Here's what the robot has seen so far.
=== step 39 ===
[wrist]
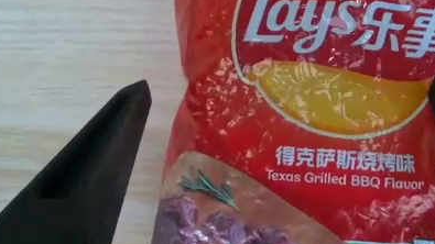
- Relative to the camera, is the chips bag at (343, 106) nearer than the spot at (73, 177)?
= No.
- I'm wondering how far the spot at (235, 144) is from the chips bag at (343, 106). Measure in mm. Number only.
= 39
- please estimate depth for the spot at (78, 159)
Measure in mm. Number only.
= 90
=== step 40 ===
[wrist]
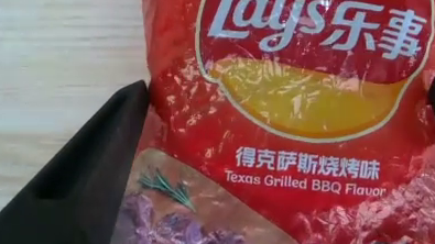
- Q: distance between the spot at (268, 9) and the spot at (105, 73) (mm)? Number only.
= 109
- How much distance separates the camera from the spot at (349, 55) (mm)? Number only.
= 123
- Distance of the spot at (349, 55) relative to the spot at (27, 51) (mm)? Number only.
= 167
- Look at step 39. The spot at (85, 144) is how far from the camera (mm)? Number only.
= 94
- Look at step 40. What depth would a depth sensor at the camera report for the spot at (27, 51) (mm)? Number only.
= 203
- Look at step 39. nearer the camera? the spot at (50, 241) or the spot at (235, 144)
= spot at (50, 241)
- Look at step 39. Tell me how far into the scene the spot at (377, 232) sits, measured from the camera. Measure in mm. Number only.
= 116
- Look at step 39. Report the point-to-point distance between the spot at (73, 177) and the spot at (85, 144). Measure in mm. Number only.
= 10
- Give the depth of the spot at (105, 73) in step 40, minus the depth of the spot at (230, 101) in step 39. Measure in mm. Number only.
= 75
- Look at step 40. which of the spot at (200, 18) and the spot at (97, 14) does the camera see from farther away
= spot at (97, 14)
